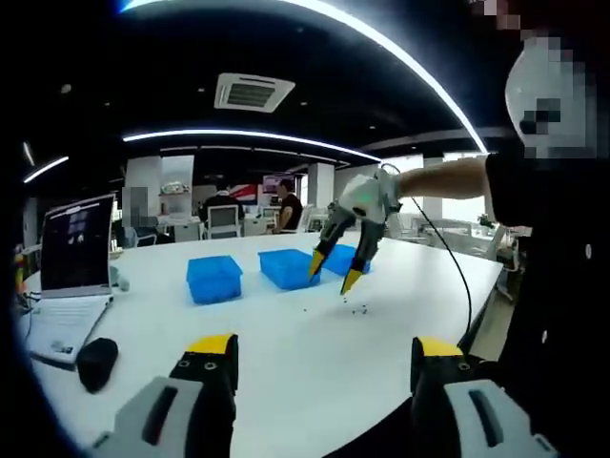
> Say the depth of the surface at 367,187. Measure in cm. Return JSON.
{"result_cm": 26.7}
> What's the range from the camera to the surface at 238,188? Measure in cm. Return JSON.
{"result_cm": 468.0}
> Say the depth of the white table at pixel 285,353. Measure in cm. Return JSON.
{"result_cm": 23.3}
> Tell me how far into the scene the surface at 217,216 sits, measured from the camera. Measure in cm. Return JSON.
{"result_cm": 246.0}
